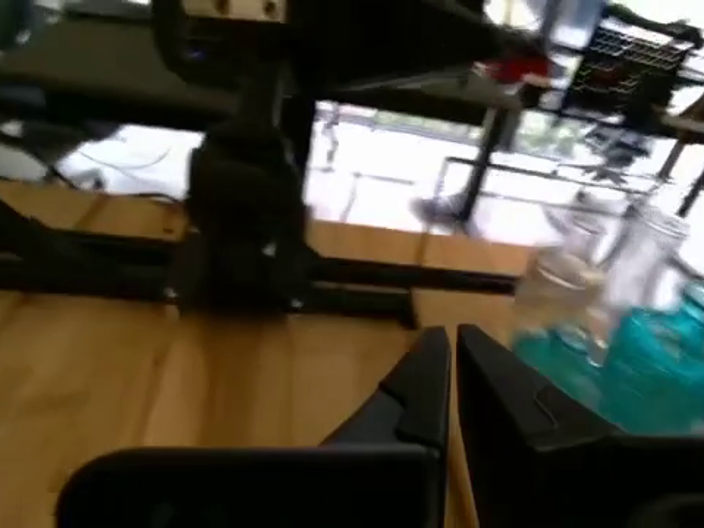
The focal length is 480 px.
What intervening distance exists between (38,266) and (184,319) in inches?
5.00

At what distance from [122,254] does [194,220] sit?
9.9 cm

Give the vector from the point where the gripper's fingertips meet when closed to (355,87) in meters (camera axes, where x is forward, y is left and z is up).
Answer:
(0.102, 0.021, 0.096)

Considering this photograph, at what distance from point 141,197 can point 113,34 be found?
49.4 centimetres

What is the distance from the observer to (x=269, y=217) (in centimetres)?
41.0

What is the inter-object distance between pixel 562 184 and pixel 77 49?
10.240ft

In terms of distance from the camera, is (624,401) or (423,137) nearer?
(624,401)

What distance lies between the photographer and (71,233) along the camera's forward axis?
499 millimetres

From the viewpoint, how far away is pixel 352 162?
9.565 feet

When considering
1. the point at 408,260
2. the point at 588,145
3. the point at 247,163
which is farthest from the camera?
the point at 588,145

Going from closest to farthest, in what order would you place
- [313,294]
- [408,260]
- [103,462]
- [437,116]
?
[103,462]
[313,294]
[408,260]
[437,116]

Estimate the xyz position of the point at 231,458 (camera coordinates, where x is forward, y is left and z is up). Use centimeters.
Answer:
(3.6, 0.9, -1.4)

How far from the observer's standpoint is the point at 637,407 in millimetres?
315

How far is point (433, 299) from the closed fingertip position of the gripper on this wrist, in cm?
35.1

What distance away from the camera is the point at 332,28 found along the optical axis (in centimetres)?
19.7

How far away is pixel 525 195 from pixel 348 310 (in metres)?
2.785

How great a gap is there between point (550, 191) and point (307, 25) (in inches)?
126.92

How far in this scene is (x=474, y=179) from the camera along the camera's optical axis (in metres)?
2.500

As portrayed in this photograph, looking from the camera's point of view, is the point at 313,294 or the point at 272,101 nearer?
the point at 272,101

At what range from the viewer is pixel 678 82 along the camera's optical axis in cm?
193.1

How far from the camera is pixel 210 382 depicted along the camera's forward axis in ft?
1.276

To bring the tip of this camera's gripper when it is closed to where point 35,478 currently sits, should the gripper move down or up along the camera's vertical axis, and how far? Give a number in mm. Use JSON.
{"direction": "down", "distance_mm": 112}

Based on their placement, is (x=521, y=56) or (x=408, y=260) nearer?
(x=408, y=260)

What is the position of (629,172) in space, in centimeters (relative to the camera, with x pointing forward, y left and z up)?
(324.2, -202.2, 66.9)

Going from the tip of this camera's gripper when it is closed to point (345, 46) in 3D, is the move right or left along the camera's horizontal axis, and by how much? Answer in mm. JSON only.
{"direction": "left", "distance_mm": 26}

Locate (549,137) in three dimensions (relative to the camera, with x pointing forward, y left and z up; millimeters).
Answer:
(3232, -1401, 902)

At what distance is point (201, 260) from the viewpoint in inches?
18.17
